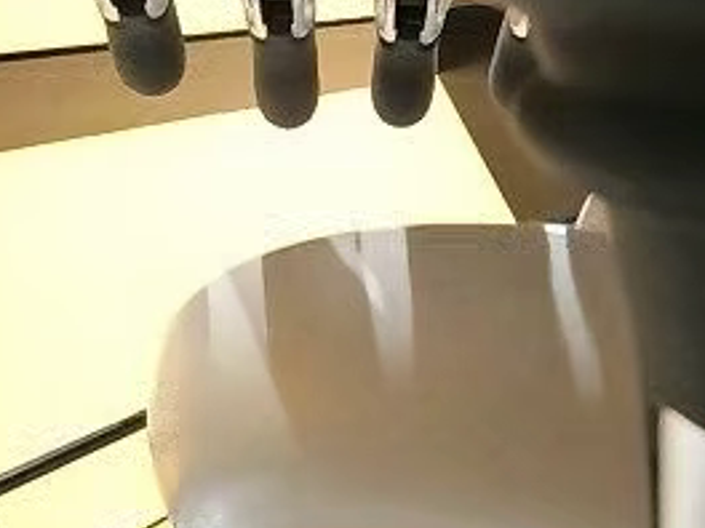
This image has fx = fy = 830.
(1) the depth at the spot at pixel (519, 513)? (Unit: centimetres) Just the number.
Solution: 12.4
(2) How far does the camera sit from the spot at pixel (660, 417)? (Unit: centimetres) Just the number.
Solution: 7.3
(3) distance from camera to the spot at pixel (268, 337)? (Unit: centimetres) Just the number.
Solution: 14.0
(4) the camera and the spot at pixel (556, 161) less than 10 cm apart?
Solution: yes
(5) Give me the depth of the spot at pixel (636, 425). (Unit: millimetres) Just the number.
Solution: 115
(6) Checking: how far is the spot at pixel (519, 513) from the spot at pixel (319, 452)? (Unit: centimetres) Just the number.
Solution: 3.4
